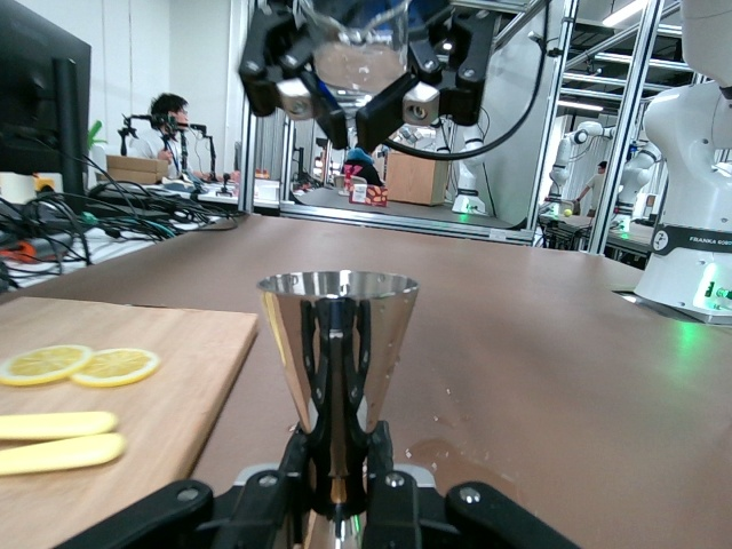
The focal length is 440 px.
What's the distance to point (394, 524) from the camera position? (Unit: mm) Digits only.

93

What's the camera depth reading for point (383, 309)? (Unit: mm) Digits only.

114

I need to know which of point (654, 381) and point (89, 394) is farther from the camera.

point (654, 381)

